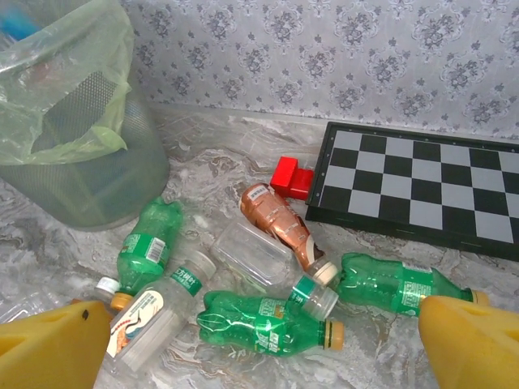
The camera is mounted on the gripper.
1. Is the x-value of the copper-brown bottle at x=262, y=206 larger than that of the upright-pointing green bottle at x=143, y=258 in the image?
yes
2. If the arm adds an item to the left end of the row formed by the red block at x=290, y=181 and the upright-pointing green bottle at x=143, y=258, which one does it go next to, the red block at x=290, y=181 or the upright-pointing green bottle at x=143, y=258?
the upright-pointing green bottle
